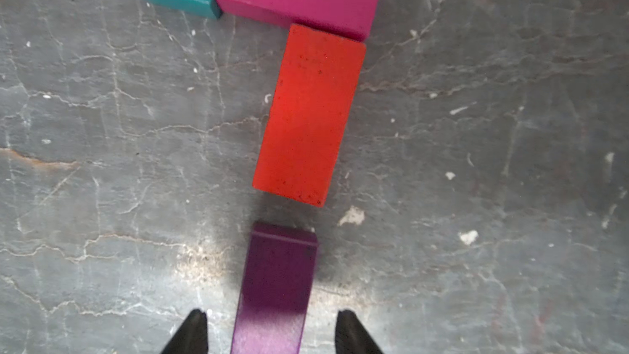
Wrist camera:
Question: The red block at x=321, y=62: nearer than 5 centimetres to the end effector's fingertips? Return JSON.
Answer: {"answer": false}

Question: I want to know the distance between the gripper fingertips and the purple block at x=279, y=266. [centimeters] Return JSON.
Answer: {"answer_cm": 2.2}

